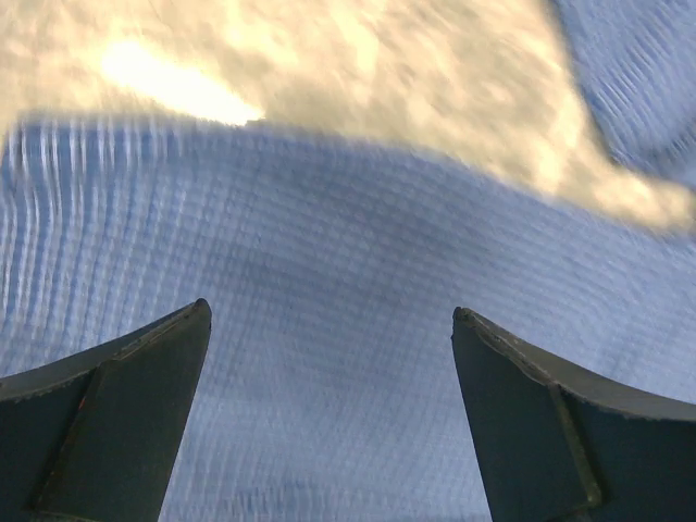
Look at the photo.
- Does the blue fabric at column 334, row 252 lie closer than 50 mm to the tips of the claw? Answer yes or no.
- No
